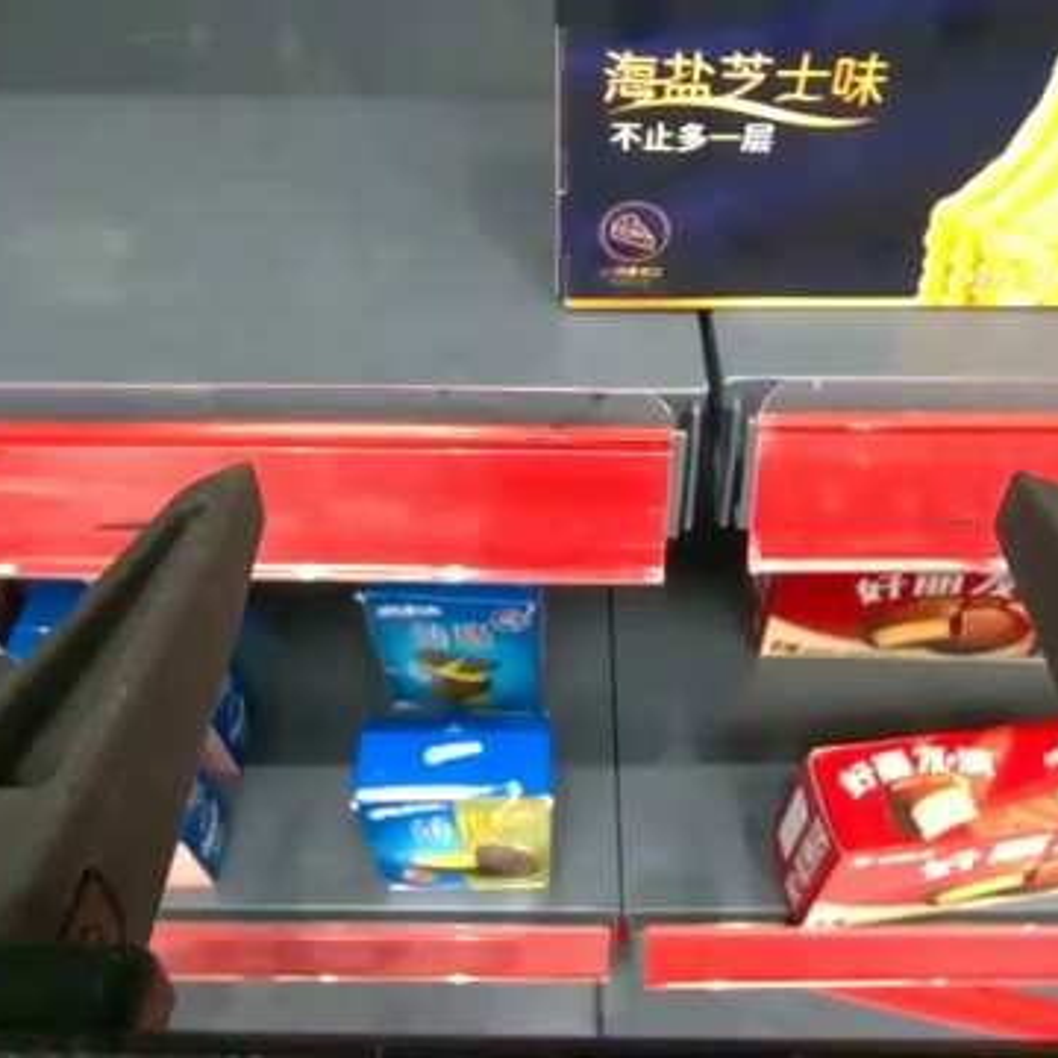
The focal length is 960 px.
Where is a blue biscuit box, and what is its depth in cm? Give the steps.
Location: (451, 783)
Edge pixels: (354, 802), (551, 802)
Span in the image = 551 − 354 = 197 px
Physical span ≈ 9.6 cm
Depth = focal length × physical span / span in the image = 960 × 9.6 / 197 = 46.8 cm
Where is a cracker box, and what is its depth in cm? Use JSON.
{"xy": [839, 151], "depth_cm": 21.6}
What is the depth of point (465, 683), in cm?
56.4
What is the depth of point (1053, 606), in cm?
11.1
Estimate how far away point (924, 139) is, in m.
0.213
